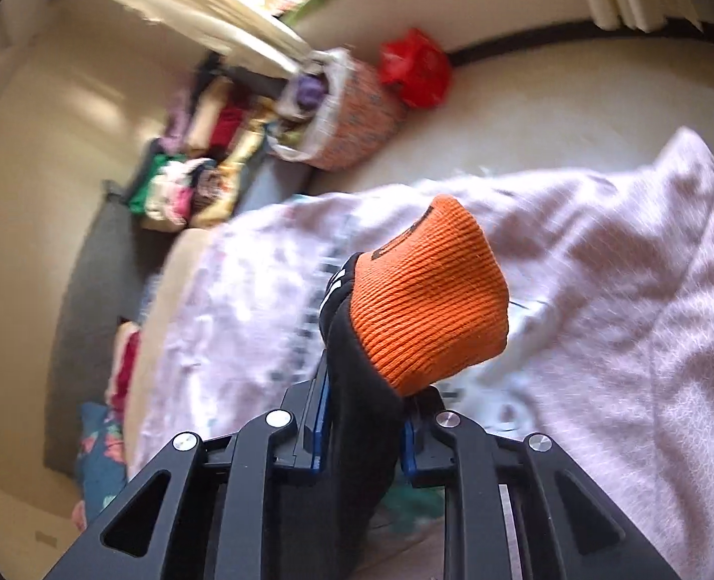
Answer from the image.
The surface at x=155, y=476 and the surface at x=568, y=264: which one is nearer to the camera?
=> the surface at x=155, y=476
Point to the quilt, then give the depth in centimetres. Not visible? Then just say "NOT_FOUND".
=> x=616, y=281, 9.6 centimetres
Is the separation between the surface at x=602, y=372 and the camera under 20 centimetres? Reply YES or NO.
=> YES
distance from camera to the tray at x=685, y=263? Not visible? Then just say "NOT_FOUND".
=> NOT_FOUND
